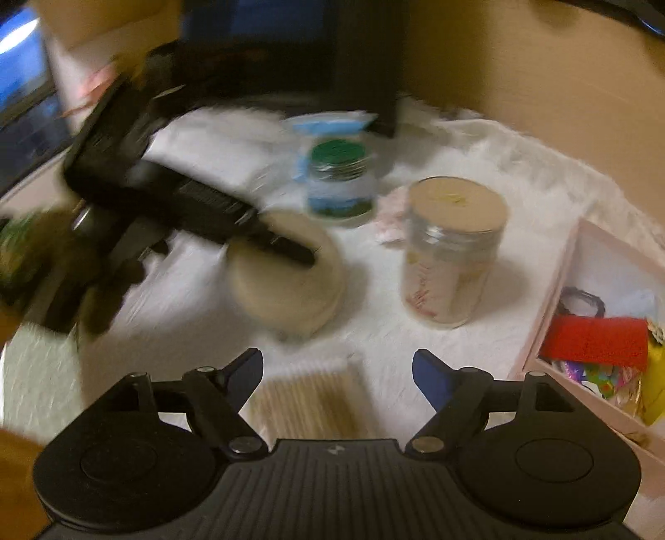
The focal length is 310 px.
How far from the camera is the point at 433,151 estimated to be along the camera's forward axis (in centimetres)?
35.9

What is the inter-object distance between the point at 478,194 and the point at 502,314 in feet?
0.36

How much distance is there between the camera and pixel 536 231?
0.31m

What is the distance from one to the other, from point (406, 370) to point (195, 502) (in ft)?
0.64

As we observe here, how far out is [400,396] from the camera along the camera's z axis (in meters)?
0.20

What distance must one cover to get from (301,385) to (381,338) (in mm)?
72

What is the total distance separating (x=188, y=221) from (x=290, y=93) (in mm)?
354

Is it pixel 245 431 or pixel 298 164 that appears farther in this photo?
pixel 298 164

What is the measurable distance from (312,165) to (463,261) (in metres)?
0.19

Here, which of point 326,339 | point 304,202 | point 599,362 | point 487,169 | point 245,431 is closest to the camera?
point 245,431

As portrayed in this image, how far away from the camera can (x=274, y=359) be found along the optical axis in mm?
232

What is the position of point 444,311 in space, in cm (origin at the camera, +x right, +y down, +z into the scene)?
(8.1, 2.3, 22.8)

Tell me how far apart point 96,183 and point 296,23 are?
0.37 metres

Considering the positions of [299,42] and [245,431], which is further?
[299,42]

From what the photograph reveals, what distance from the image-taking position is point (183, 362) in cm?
23.2

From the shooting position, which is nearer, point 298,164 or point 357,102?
point 357,102

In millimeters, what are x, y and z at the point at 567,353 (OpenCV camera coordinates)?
(160, 50, 169)

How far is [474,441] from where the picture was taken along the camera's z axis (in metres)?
0.06

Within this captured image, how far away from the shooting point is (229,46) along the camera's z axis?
0.45 meters

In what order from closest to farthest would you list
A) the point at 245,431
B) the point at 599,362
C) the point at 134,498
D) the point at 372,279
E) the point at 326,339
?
the point at 134,498 → the point at 245,431 → the point at 599,362 → the point at 326,339 → the point at 372,279

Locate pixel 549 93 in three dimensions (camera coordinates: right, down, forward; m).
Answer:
(0.256, -0.230, 0.258)

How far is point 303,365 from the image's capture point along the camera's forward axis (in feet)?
0.74

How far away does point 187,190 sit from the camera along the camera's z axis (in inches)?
6.00
